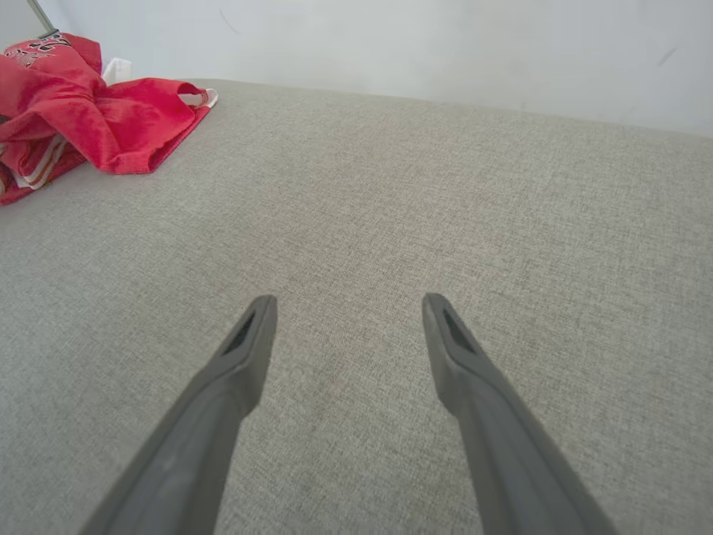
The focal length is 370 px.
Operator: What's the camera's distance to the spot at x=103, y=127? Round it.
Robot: Maybe 27 centimetres.
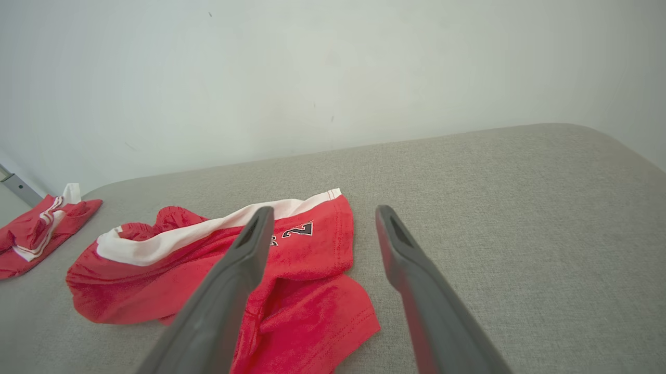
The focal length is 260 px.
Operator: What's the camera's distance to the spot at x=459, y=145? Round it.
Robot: Maybe 38 centimetres.
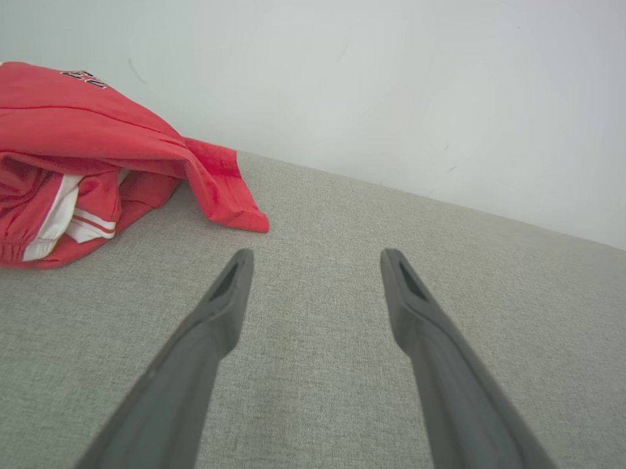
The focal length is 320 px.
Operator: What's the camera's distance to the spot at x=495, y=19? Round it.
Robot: Maybe 44 centimetres.
